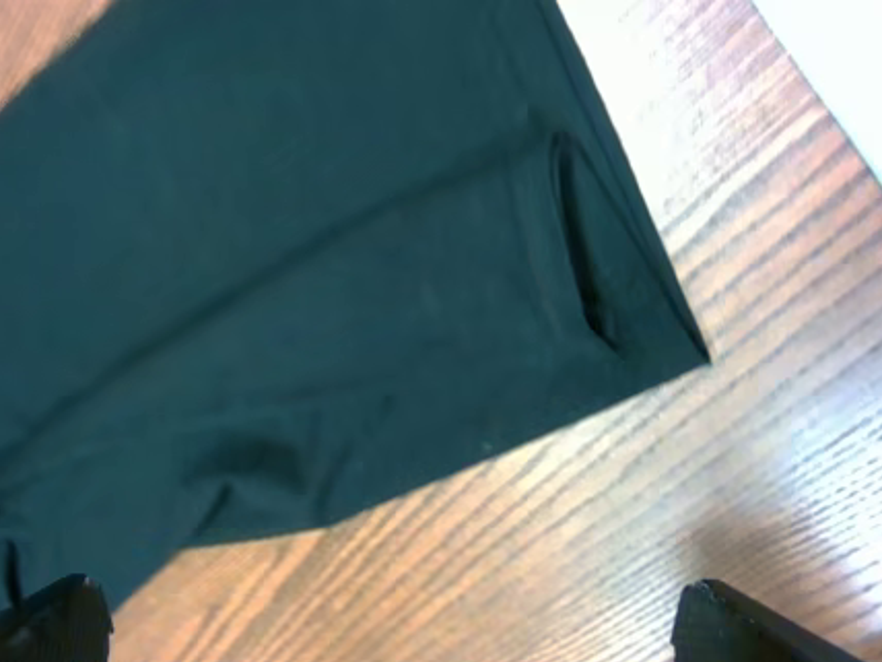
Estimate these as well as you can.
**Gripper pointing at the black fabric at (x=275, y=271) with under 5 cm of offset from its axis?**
no

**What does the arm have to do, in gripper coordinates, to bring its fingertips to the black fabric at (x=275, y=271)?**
5.9 cm left / 2.4 cm down / 25.3 cm forward

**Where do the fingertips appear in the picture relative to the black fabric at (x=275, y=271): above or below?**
below

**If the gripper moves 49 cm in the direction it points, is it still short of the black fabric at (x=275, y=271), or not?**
no

